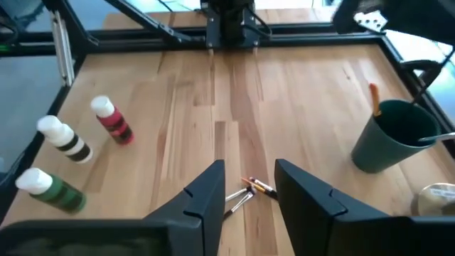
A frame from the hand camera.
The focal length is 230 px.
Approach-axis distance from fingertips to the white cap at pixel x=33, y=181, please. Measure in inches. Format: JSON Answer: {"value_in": 5.3}
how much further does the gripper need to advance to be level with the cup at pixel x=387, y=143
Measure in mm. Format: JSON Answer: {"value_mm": 176}
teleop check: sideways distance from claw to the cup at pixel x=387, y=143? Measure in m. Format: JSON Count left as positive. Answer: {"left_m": -0.191}
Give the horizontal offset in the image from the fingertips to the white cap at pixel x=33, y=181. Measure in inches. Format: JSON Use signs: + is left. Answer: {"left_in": 9.7}
